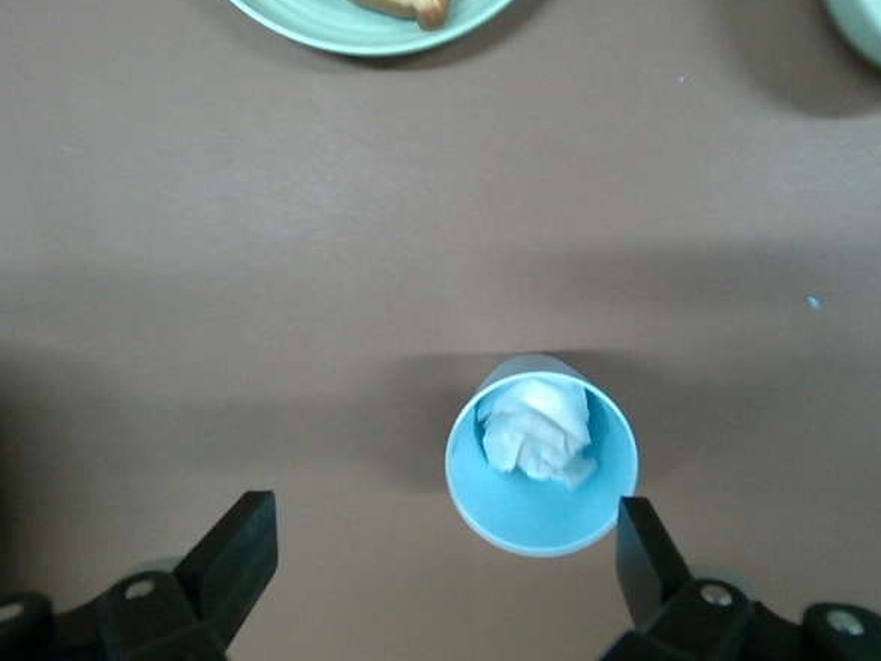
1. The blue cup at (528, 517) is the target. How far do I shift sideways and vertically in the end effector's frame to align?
3.0cm right, 4.3cm down
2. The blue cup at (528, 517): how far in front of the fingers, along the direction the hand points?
9.9cm
